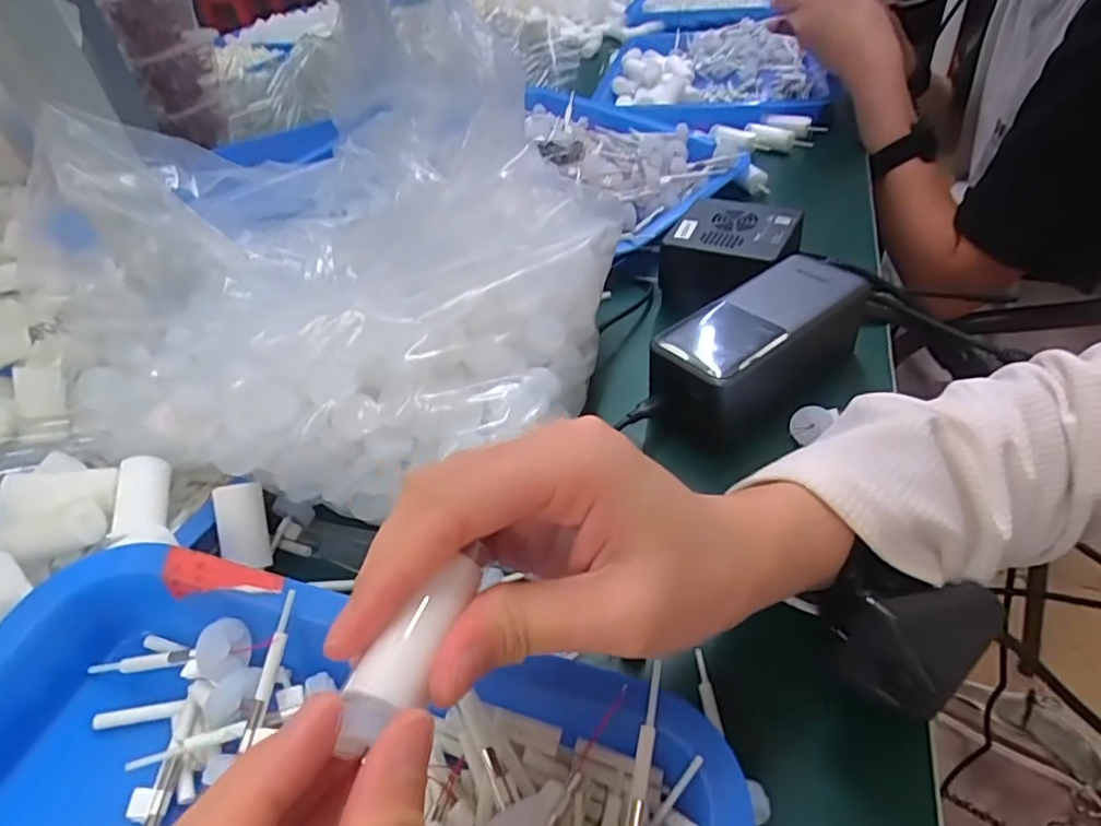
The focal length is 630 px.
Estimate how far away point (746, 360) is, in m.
0.326
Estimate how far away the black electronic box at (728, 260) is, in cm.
43.0
